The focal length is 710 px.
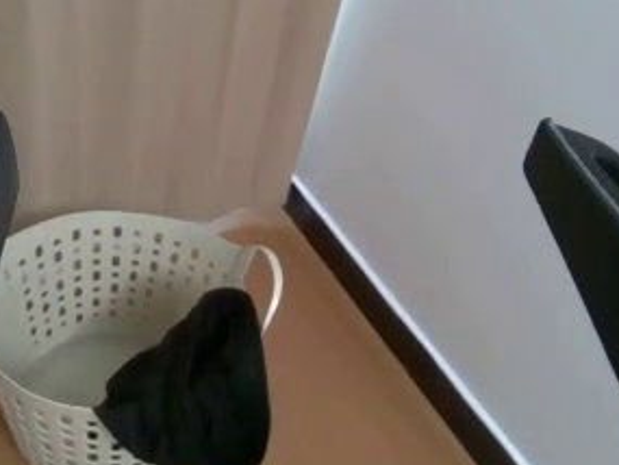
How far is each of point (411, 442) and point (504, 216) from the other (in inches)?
19.09

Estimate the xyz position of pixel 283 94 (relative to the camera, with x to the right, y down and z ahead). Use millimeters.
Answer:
(-55, -287, 1450)

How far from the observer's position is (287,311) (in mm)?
1538

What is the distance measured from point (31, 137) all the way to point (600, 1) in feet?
2.97

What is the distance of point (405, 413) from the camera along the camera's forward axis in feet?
4.67

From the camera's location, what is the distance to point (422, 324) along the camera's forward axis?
55.85 inches

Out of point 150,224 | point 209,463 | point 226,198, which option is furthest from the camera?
point 226,198

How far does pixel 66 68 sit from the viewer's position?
3.688 ft

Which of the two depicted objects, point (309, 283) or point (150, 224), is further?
point (309, 283)

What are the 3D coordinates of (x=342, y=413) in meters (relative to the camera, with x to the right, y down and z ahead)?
(0.058, 0.345, 1.388)

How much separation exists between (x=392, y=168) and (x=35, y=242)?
675mm

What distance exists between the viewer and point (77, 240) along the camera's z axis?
3.838ft

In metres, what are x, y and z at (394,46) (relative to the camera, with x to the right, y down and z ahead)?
(0.152, -0.338, 1.281)

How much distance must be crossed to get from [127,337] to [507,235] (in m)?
0.71

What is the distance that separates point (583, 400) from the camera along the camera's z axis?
112.8 centimetres

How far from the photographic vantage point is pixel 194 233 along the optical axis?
1.17 meters

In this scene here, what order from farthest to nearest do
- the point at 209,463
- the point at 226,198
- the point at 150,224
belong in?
the point at 226,198, the point at 150,224, the point at 209,463

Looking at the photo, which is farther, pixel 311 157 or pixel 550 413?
pixel 311 157

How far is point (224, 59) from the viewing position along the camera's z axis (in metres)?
1.30

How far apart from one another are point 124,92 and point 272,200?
0.55 m

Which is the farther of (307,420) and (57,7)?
(307,420)

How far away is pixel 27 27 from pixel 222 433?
67.0 centimetres

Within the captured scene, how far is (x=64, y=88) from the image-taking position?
45.24 inches
